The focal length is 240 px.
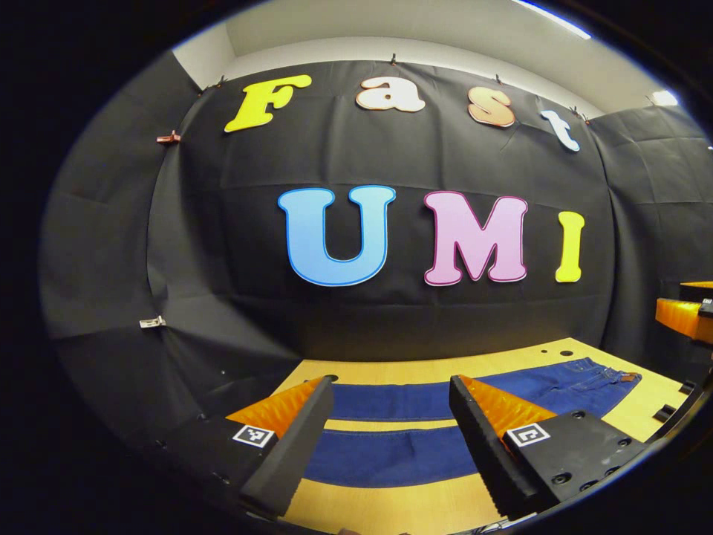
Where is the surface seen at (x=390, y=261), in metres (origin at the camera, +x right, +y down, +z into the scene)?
(0.091, -0.019, 0.636)

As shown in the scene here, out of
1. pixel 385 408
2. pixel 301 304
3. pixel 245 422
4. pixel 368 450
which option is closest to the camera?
pixel 245 422

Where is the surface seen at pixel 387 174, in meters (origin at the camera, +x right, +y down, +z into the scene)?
(0.077, -0.286, 0.598)

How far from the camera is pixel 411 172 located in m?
0.59

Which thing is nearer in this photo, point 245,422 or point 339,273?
point 245,422

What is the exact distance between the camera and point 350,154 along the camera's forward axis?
23.84 inches

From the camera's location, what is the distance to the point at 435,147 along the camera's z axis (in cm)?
58.3

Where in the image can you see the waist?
[604,377]

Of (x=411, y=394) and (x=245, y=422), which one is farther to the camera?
(x=411, y=394)

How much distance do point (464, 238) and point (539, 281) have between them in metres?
0.36

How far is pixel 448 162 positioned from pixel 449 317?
0.55 m

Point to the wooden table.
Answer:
[393,513]

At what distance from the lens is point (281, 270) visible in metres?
0.66

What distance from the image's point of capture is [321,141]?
0.61 metres

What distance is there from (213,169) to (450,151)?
77.9cm

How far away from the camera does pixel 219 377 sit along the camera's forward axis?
651 mm

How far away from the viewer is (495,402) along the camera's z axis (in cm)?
8.9

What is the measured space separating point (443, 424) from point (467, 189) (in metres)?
0.71

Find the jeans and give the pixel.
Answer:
(419, 457)

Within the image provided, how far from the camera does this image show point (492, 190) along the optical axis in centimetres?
59.5
